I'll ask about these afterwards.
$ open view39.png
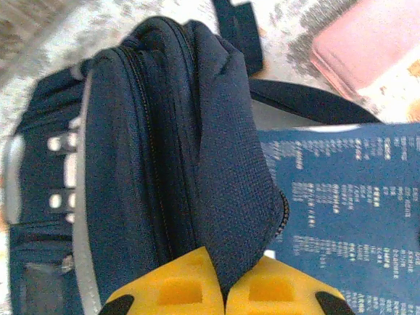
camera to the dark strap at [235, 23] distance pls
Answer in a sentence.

The dark strap at [235, 23] has a depth from the camera of 37.1 cm.

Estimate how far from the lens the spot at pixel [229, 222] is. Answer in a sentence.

The camera is separated from the spot at pixel [229, 222] by 7.9 cm.

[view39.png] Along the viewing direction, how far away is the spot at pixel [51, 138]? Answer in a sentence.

By my estimate, the spot at pixel [51, 138] is 36.7 cm from the camera.

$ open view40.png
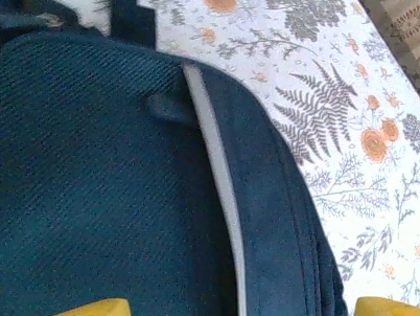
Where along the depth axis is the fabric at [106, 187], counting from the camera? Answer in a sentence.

The camera is separated from the fabric at [106, 187] by 18.1 cm.

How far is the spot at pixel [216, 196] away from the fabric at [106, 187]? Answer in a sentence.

The 3D distance between the spot at pixel [216, 196] and the fabric at [106, 187] comes to 5.4 cm.

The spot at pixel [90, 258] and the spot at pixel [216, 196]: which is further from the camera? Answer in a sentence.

Between the spot at pixel [90, 258] and the spot at pixel [216, 196], the object deeper in the scene is the spot at pixel [216, 196].

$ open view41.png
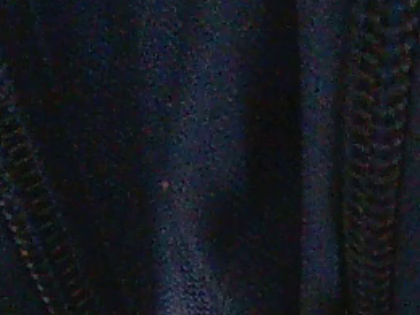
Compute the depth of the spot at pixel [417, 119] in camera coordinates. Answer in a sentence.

The z-distance from the camera to the spot at pixel [417, 119] is 7.0 cm.

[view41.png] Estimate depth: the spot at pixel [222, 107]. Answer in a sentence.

The spot at pixel [222, 107] is at a depth of 8.2 cm.

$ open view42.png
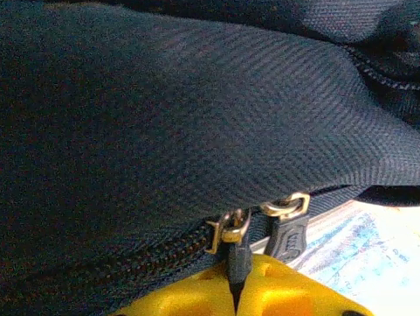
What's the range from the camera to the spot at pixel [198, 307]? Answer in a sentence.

The camera sees the spot at pixel [198, 307] at a depth of 7.2 cm.

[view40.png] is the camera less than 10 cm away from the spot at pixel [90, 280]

no

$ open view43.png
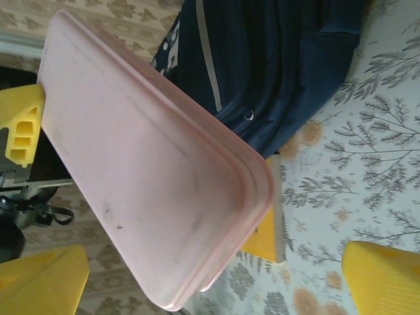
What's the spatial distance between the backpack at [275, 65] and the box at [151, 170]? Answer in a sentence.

The actual distance between the backpack at [275, 65] and the box at [151, 170] is close to 18.9 cm.

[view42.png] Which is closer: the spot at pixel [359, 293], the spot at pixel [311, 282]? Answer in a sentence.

The spot at pixel [359, 293] and the spot at pixel [311, 282] differ in depth, and the closer of them is the spot at pixel [311, 282].

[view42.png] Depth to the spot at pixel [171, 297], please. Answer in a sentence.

The camera depth at the spot at pixel [171, 297] is 7.2 cm.

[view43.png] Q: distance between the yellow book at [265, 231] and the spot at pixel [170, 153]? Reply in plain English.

Straight-line distance, the yellow book at [265, 231] to the spot at pixel [170, 153]: 27.1 cm.

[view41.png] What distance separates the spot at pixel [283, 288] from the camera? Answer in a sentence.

From where the picture was taken, the spot at pixel [283, 288] is about 8.2 cm away.

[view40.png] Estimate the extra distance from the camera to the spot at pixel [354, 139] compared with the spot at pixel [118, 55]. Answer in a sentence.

Subtracting the depth of the spot at pixel [118, 55] from that of the spot at pixel [354, 139] gives 23.5 cm.

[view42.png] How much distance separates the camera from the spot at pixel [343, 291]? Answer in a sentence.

Measured from the camera, the spot at pixel [343, 291] is 17.7 cm away.

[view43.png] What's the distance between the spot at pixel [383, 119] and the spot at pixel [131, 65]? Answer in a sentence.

The Euclidean distance from the spot at pixel [383, 119] to the spot at pixel [131, 65] measures 22.0 cm.

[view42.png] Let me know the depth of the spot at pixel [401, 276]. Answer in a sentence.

The camera sees the spot at pixel [401, 276] at a depth of 18.1 cm.

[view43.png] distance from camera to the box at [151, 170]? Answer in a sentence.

Measured from the camera, the box at [151, 170] is 11.8 cm away.

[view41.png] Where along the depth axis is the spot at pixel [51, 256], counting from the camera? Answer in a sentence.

Measured from the camera, the spot at pixel [51, 256] is 8.9 cm away.

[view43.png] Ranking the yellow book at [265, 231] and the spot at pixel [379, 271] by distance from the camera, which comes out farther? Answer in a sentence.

When the yellow book at [265, 231] and the spot at pixel [379, 271] are compared by camera distance, the farther is the yellow book at [265, 231].

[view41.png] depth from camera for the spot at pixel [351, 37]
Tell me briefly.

The depth of the spot at pixel [351, 37] is 7.1 cm.

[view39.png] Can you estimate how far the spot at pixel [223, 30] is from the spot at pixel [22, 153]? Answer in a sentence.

The vector from the spot at pixel [22, 153] to the spot at pixel [223, 30] has a length of 31.0 cm.

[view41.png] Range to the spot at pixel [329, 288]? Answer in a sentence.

The camera depth at the spot at pixel [329, 288] is 7.8 cm.

